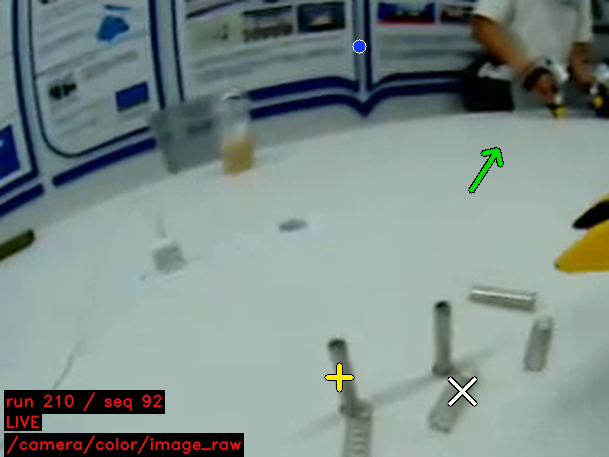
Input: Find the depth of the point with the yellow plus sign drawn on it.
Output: 245 mm
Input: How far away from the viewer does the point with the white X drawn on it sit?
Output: 247 mm
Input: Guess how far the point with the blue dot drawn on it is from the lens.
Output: 2240 mm
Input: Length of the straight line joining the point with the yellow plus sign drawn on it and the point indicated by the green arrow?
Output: 724 mm
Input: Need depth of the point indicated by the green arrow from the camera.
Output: 806 mm
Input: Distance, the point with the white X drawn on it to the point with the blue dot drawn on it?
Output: 2309 mm
